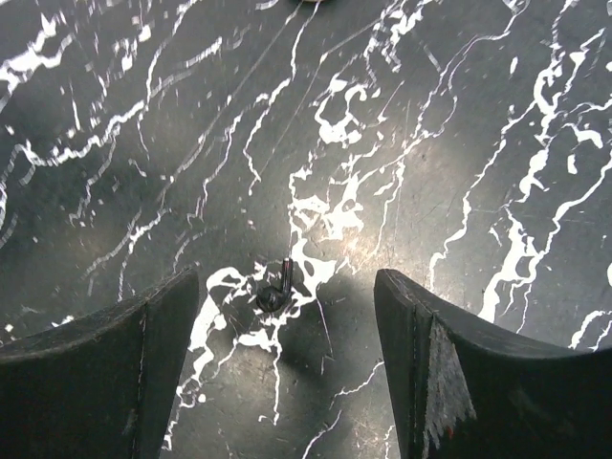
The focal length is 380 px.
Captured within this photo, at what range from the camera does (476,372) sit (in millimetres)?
66

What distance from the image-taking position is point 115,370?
80 millimetres

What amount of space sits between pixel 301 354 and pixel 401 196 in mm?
107

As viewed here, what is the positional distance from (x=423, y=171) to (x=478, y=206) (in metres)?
0.038

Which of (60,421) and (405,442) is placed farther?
(405,442)

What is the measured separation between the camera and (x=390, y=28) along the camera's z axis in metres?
0.231

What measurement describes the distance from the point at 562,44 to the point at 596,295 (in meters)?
0.152

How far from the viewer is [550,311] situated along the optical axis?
21.2 cm

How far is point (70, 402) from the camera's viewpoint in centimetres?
6.4

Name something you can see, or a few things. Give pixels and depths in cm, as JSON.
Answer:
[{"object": "tiny dark earbud", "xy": [275, 292], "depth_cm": 21.5}]

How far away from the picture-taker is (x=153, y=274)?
0.715 ft

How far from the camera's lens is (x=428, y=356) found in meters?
0.090

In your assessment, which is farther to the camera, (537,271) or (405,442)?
(537,271)

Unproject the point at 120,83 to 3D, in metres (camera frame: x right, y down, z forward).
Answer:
(-0.115, -0.092, 0.230)

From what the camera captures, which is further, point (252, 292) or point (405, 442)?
point (252, 292)

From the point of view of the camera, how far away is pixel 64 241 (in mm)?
221

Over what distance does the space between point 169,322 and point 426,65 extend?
20.7 centimetres

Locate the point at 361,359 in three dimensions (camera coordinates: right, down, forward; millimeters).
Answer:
(31, 71, 211)
